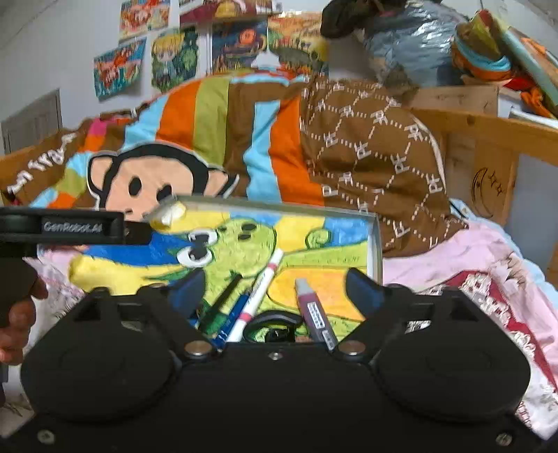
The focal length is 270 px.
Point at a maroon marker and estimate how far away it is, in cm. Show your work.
Position in the image: (313, 313)
Edge pixels: (303, 319), (323, 310)
Size in pixels = sqrt((323 - 303)**2 + (319 - 310)**2) = 22 px
Physical size ~ 1.9 cm
Depth = focal length * physical size / size in pixels = 270 * 1.9 / 22 = 23.3 cm
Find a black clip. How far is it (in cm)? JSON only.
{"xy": [276, 325], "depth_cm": 22.8}
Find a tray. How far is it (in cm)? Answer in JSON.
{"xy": [375, 244], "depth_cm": 32.2}
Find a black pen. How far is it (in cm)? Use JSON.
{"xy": [222, 300], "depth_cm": 26.2}
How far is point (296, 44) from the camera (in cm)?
99.9
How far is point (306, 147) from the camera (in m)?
0.487
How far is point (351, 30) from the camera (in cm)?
82.1
